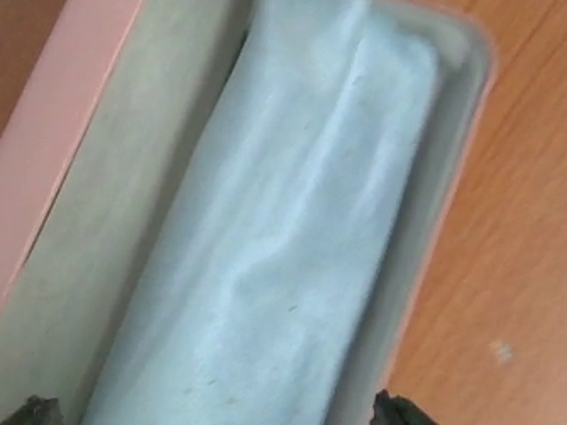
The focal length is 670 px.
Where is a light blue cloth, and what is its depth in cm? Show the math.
Position in the image: (219, 380)
Endpoints: (171, 205), (373, 283)
Size in the image = √((373 − 171)² + (283 − 205)²) = 217 px
Actual size ≈ 6.1 cm
Depth = focal length × actual size ÷ size in the image = 670 × 6.1 ÷ 217 = 18.8 cm
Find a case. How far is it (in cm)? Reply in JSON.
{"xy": [56, 231], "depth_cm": 11.9}
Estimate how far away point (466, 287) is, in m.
0.185
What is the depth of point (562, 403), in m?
0.178
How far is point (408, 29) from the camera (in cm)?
19.2
